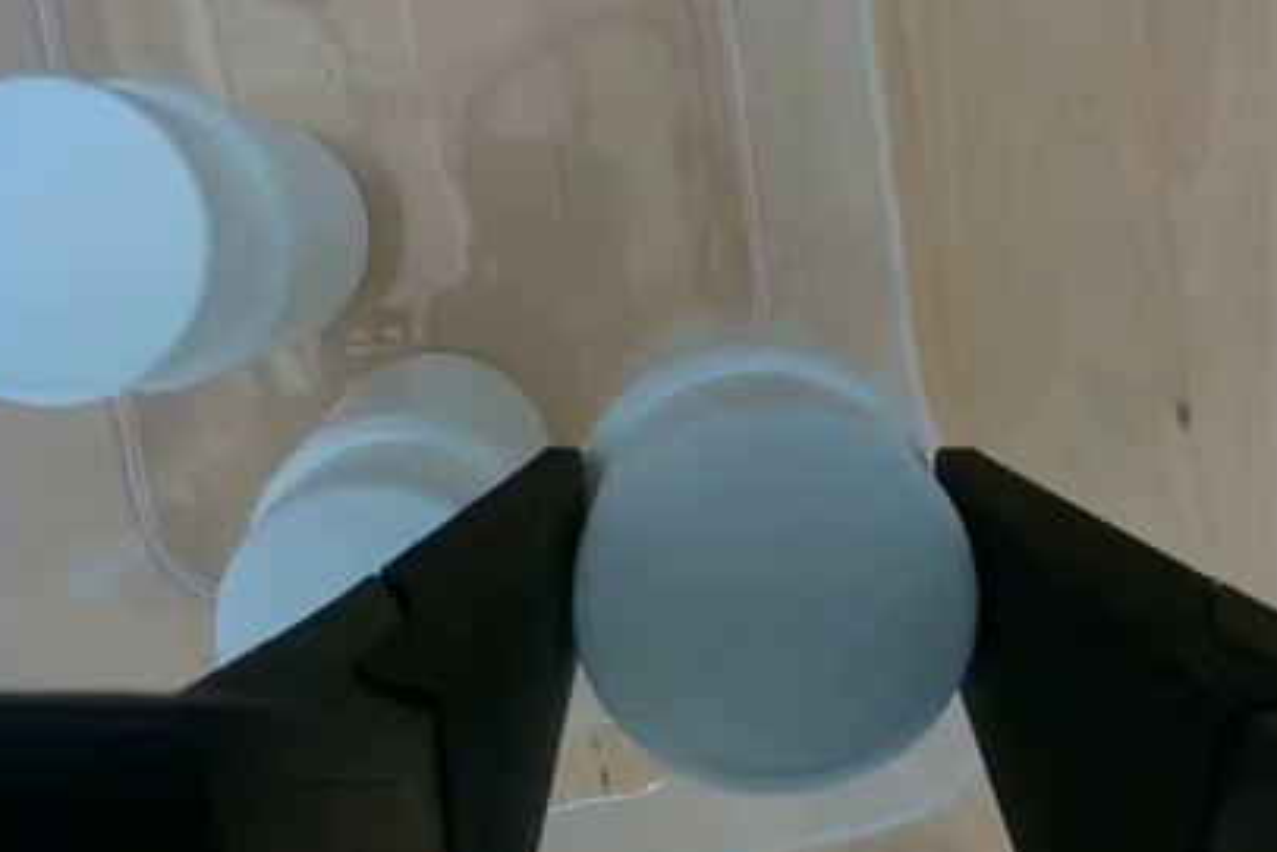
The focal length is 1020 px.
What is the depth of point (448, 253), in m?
0.197
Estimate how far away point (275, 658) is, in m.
0.063
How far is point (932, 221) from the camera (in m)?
0.205
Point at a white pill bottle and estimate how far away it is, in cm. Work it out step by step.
Position in the image: (778, 608)
Edges: (756, 789), (800, 351)
Size in pixels = √((800 - 756)² + (789 - 351)²) = 440 px
Actual size ≈ 4.2 cm
Depth = focal length · actual size / size in pixels = 1020 · 4.2 / 440 = 9.7 cm
